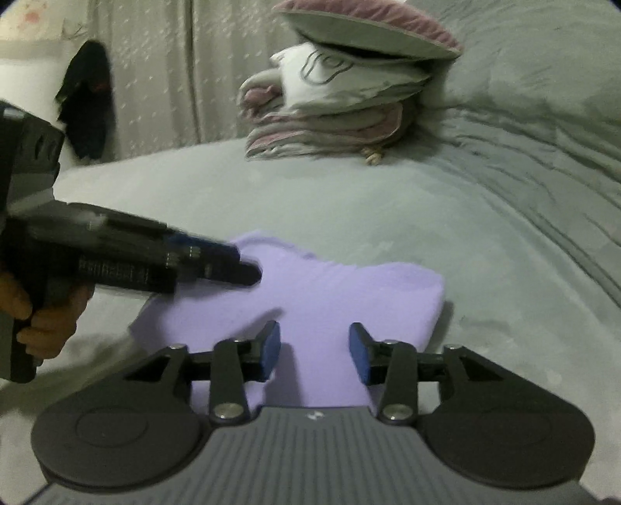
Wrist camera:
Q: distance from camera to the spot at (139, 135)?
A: 200.9 cm
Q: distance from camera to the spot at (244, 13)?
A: 158.0 cm
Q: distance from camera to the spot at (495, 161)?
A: 36.0 cm
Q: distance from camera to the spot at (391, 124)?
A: 66.4 cm
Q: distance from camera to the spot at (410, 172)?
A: 48.3 cm
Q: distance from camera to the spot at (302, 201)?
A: 40.6 cm
